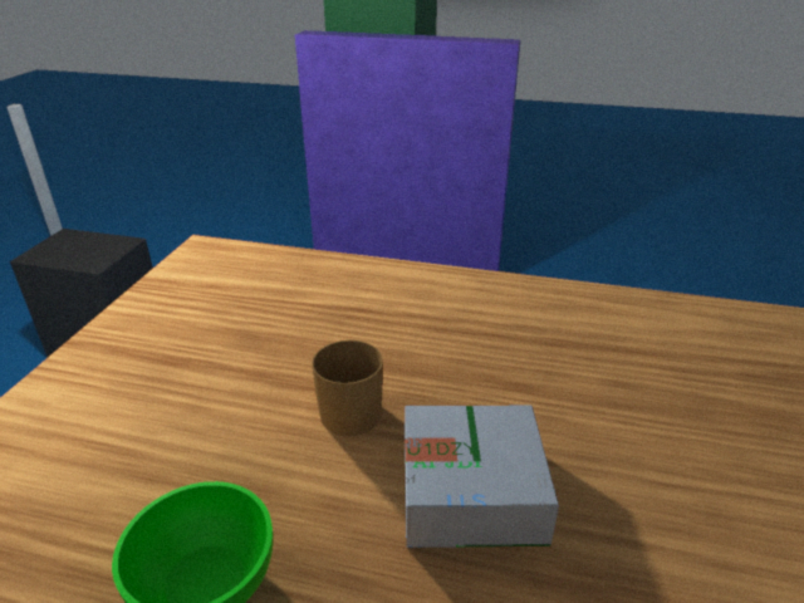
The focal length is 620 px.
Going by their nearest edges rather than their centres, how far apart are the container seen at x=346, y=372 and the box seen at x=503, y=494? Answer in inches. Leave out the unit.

1.3

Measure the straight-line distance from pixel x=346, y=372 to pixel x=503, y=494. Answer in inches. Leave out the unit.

8.1

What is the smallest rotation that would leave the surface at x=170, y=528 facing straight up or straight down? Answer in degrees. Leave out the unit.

60

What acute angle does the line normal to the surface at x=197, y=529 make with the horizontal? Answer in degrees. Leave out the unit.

42

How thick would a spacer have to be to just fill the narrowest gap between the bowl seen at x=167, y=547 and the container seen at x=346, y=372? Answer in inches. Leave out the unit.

4.4

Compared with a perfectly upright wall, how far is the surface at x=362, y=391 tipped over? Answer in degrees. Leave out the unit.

1

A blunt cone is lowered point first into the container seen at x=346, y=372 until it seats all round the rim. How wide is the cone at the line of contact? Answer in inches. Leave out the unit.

2.4

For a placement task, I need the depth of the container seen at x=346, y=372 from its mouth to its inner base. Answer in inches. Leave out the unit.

2.3

